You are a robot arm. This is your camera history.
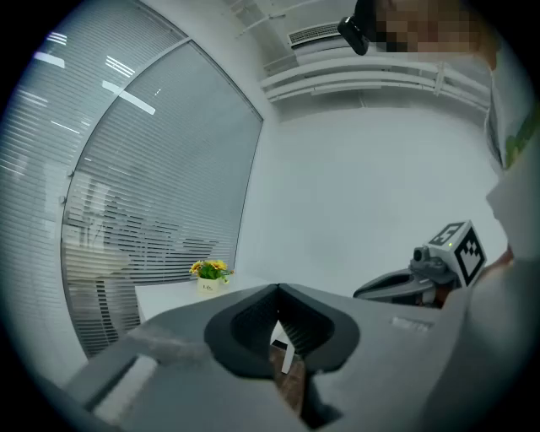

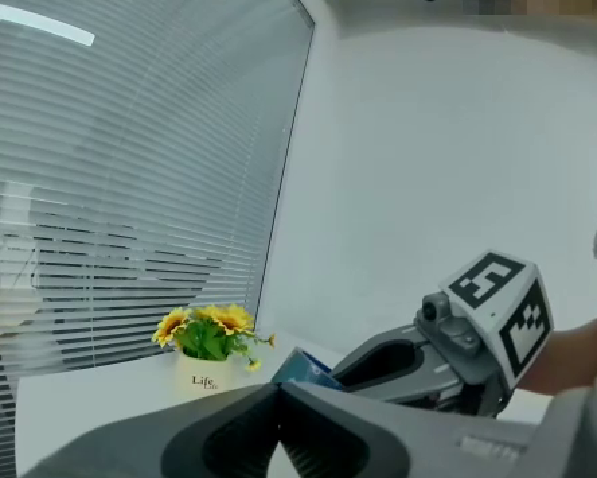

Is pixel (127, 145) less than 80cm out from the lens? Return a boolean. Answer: True
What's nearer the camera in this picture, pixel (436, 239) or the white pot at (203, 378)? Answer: white pot at (203, 378)
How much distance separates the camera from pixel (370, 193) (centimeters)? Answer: 69.6
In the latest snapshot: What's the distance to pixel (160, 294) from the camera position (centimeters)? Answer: 41.8
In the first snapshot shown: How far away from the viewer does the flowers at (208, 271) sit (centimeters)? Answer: 59.7
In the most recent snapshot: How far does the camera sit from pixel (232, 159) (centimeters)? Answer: 59.5
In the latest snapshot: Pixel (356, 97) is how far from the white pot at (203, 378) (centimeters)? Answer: 104.6
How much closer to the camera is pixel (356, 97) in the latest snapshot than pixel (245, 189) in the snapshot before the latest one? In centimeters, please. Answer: 36.5
